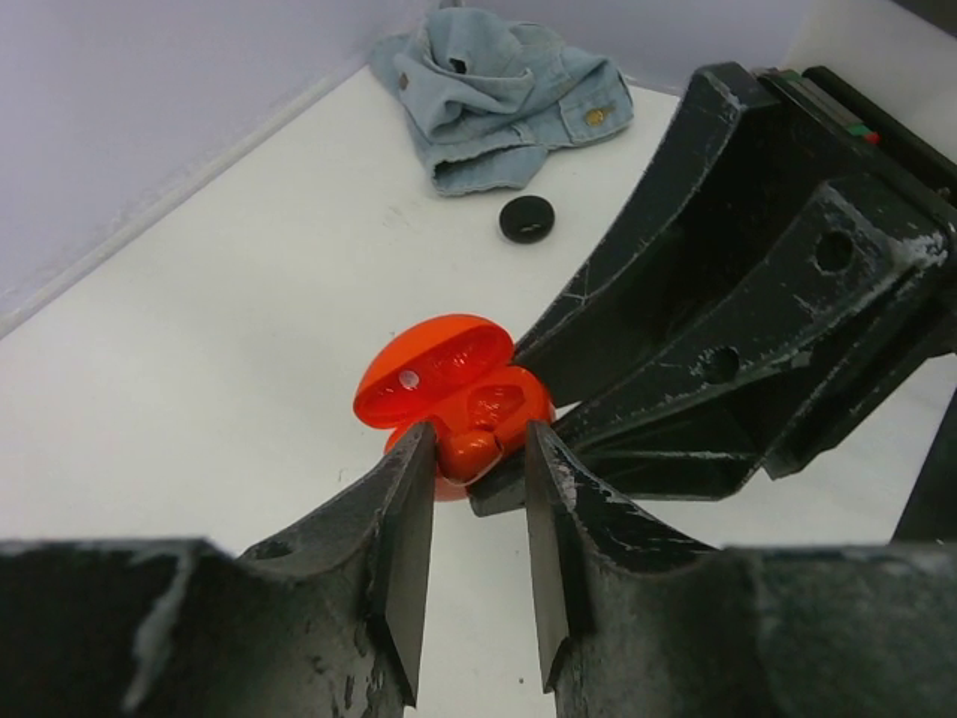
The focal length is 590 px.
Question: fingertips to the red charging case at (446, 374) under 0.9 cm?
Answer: no

